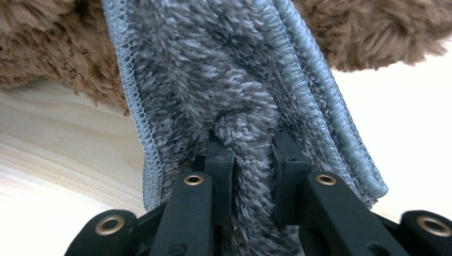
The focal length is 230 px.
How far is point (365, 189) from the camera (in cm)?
9.7
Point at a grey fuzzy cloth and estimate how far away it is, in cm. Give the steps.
Location: (225, 72)
Edge pixels: (141, 139), (341, 98)
Apparent size = √((341 − 141)² + (139 − 98)²) = 204 px
True size ≈ 7.9 cm
Distance from the camera = focal length × true size / apparent size = 230 × 7.9 / 204 = 8.9 cm
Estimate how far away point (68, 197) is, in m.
0.16
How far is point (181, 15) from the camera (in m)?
0.08
